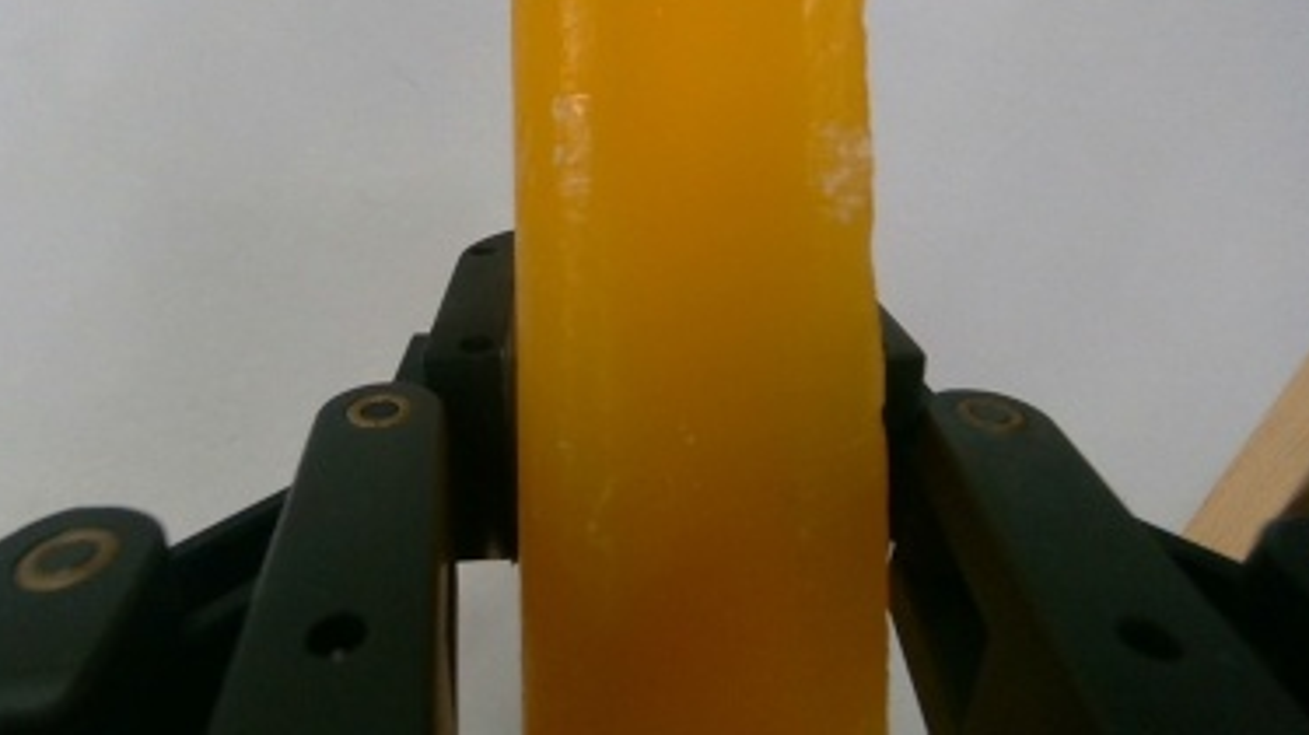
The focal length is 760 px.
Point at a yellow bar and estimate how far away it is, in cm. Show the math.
Location: (698, 327)
Edges: (519, 315), (876, 315)
Span in the image = 876 - 519 = 357 px
Actual span ~ 3.4 cm
Depth = focal length * actual span / span in the image = 760 * 3.4 / 357 = 7.2 cm
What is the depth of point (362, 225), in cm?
17.8
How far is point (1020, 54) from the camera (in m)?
0.186
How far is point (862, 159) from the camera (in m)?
0.073
